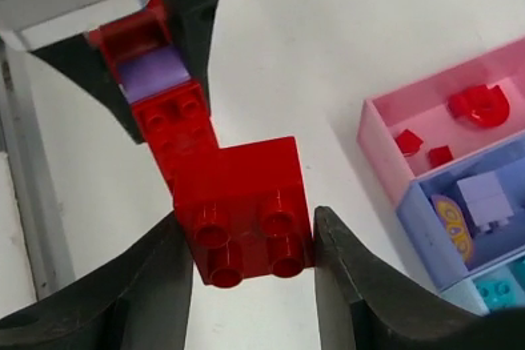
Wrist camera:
In a nearest-first ordering of the purple lego at (156,71) and the red studded lego at (239,197) by distance from the camera, would placing the red studded lego at (239,197) second be wrong or correct?
wrong
Which thirds line would the purple lego at (156,71) have to cross the centre of the frame to reach: left or right?
right
If your gaze crosses the photo side to side and lands on the purple lego at (156,71) earlier than the red studded lego at (239,197), which edge is it heading toward, left or right?
right
